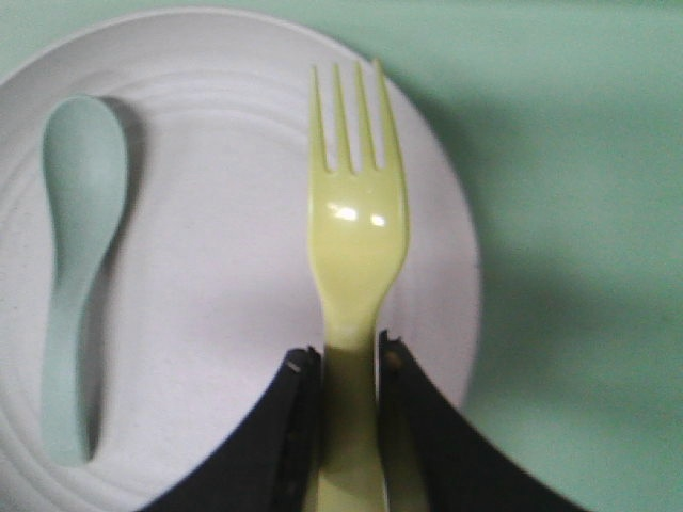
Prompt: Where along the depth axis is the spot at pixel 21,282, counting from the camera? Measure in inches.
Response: The spot at pixel 21,282 sits about 8.6 in away.

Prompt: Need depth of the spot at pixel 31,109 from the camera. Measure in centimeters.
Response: Depth: 21.4 cm.

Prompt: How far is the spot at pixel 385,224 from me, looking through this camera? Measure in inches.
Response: Roughly 4.8 in from the viewpoint.

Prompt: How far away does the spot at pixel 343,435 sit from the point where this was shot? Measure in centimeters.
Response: Maybe 10.8 cm.

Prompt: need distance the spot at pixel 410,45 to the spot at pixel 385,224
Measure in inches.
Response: The distance is about 5.1 in.

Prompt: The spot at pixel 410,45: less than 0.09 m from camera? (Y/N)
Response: N

